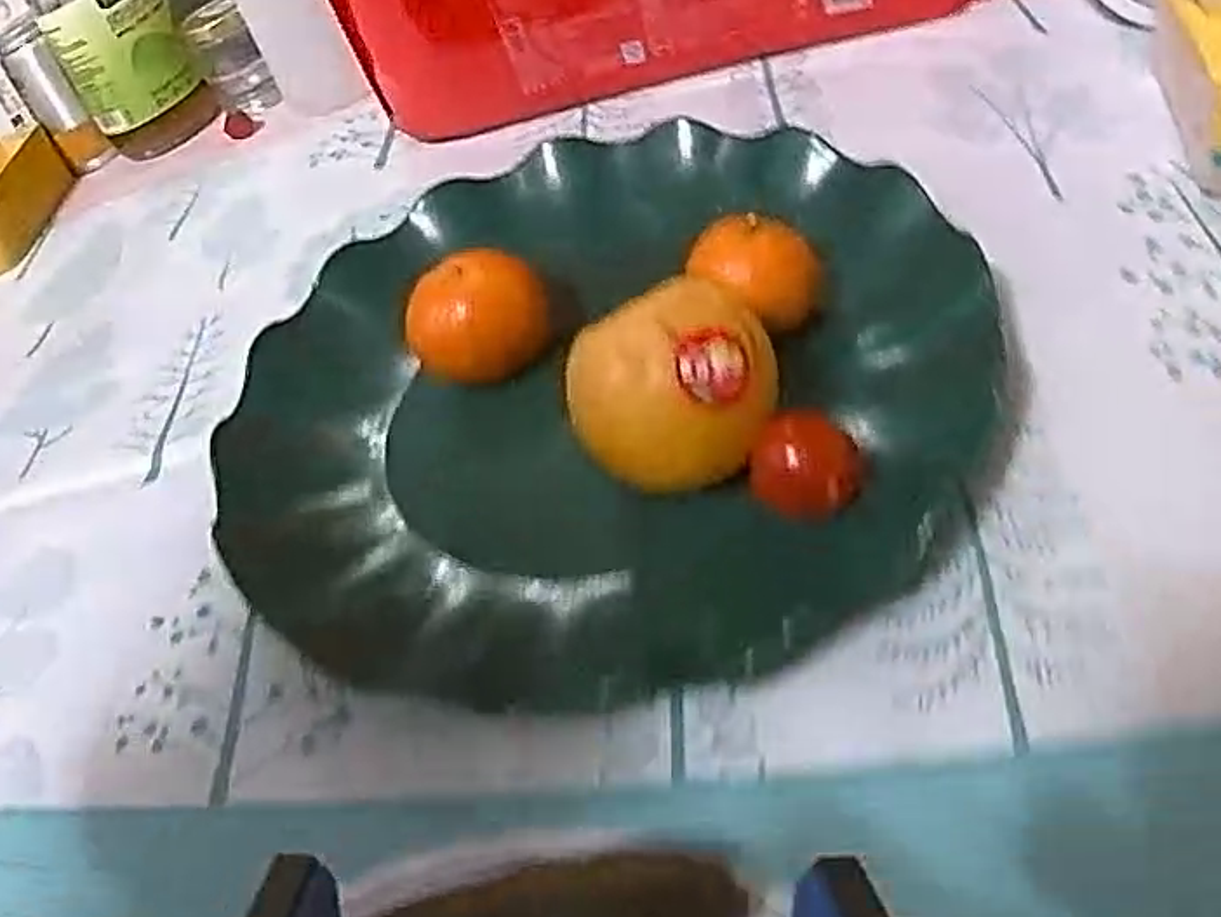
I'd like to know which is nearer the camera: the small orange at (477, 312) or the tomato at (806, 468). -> The tomato.
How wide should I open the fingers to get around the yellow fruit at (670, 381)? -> 56 mm.
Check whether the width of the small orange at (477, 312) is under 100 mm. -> Yep.
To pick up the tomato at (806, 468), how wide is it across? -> 29 mm.
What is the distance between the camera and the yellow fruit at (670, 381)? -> 255 mm.
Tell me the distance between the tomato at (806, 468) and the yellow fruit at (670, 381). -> 40 mm.
